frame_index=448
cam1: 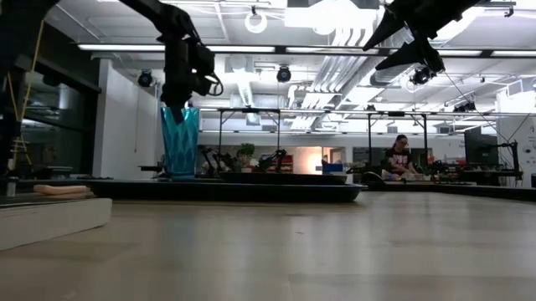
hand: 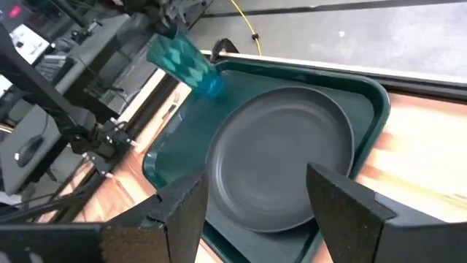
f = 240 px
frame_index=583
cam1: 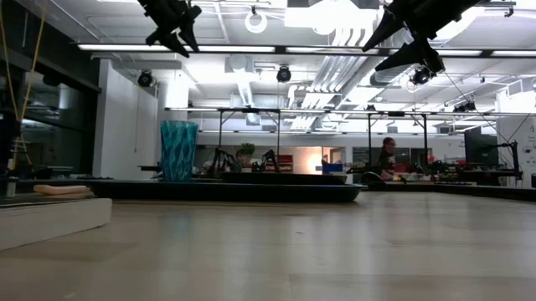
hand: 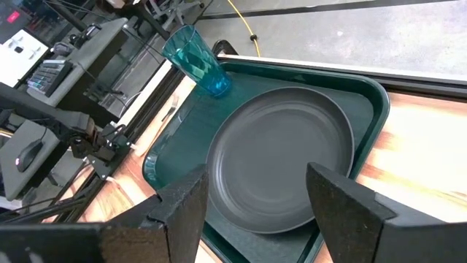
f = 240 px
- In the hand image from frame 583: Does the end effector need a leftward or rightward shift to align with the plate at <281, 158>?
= right
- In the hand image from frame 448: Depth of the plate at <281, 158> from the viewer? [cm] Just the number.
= 39.7
